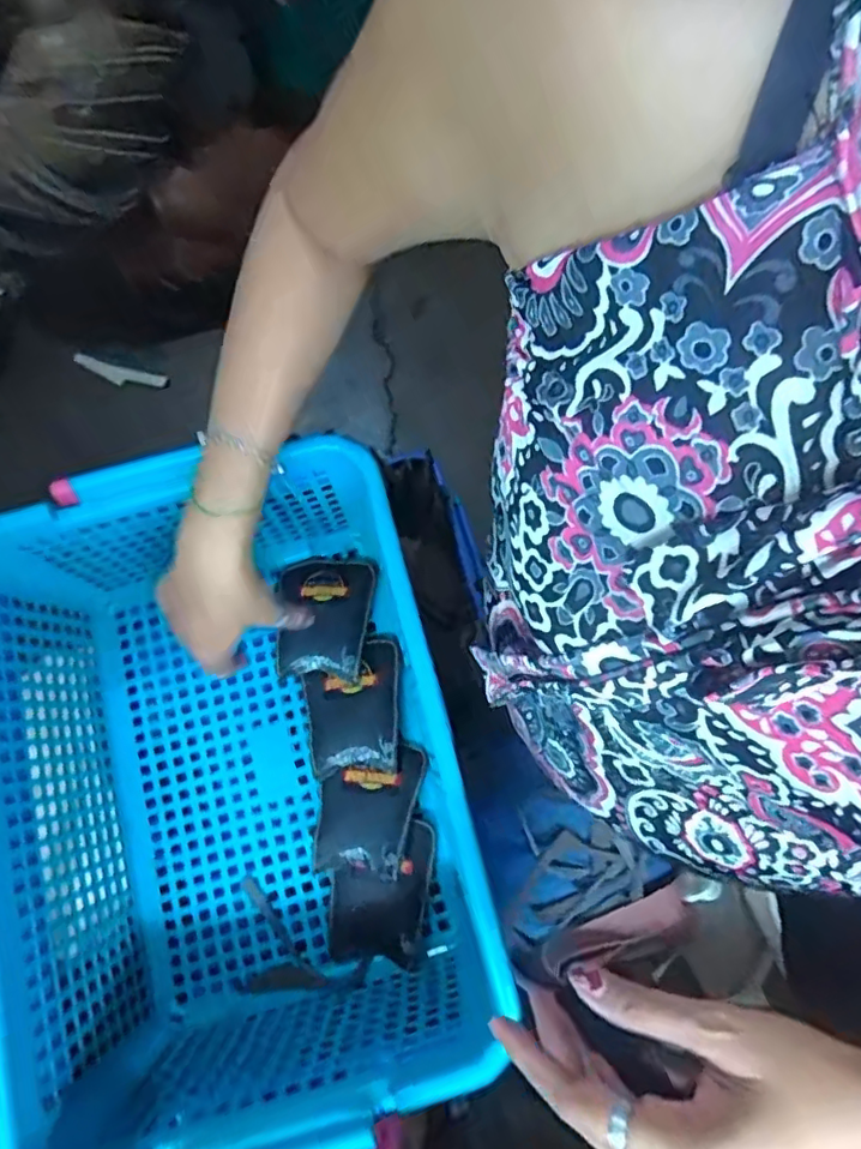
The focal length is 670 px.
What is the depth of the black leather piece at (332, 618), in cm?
59.6
